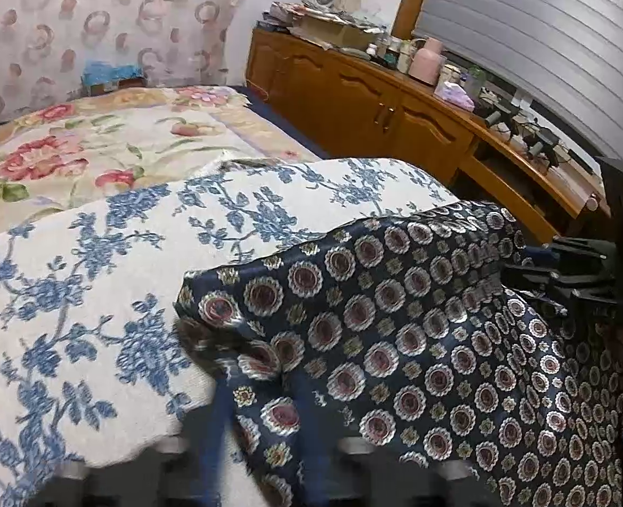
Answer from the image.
In this photo, of the spot at pixel (484, 219) and the wooden cabinet @ (373, 103), the more distant one is the wooden cabinet @ (373, 103).
In this photo, of the floral quilt @ (64, 152) and the spot at pixel (514, 177), the more distant one is the spot at pixel (514, 177).
In this photo, of the spot at pixel (384, 293) and the spot at pixel (200, 468), the more distant one is the spot at pixel (384, 293).
In this photo, of the spot at pixel (289, 139) and the spot at pixel (229, 82), the more distant one is the spot at pixel (229, 82).
